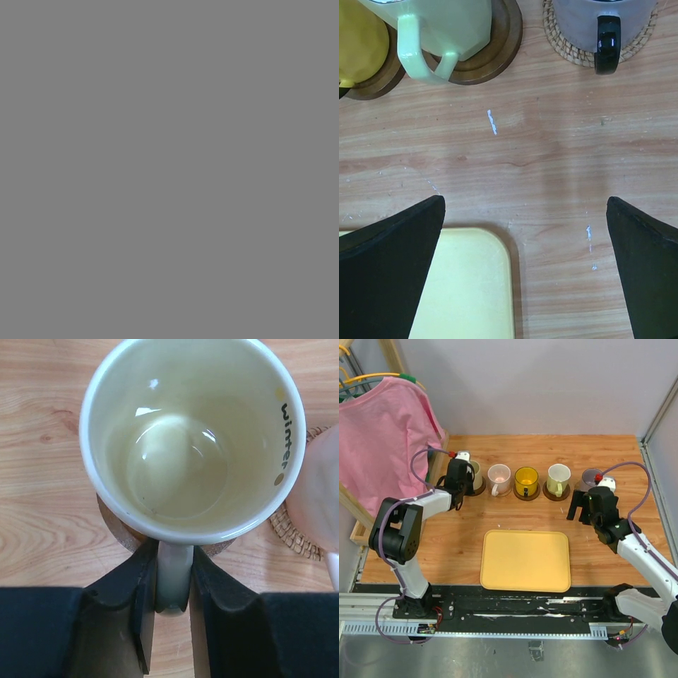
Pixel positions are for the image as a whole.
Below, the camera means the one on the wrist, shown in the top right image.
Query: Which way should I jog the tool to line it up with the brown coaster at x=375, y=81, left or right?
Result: Looks like left.
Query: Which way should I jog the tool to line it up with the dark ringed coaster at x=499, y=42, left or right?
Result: Looks like left.
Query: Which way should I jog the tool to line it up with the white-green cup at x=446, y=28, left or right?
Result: Looks like left.
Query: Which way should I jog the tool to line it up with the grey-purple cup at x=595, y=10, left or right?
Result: Looks like right.
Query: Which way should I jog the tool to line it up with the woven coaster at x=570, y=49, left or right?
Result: Looks like right.
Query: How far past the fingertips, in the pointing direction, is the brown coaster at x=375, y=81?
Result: That'd be 0.169 meters.
